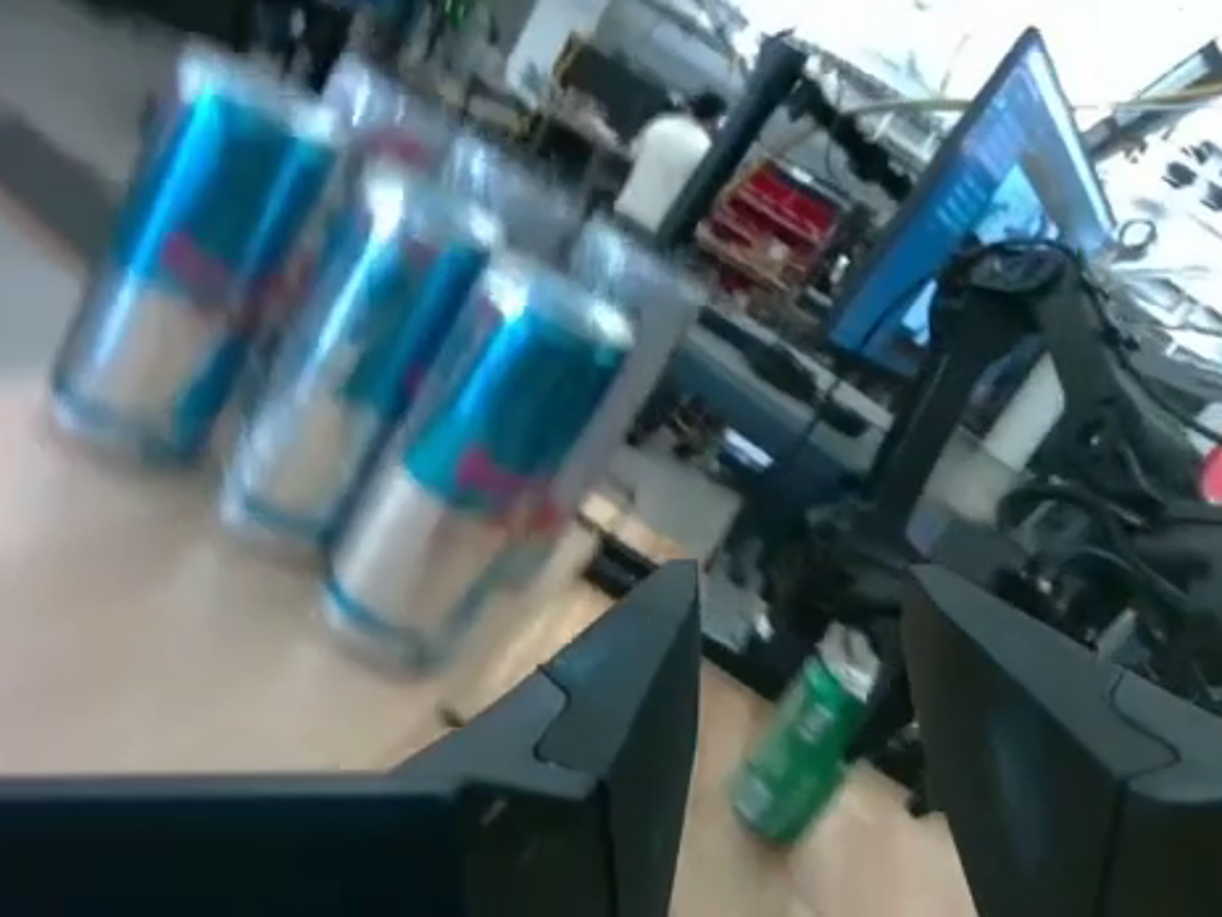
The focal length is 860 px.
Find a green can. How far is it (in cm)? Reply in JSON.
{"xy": [791, 773], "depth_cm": 54.1}
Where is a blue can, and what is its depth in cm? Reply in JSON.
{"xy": [412, 241], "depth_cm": 26.5}
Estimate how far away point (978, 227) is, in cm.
109.7
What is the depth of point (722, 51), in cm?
523.4
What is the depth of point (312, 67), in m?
4.135
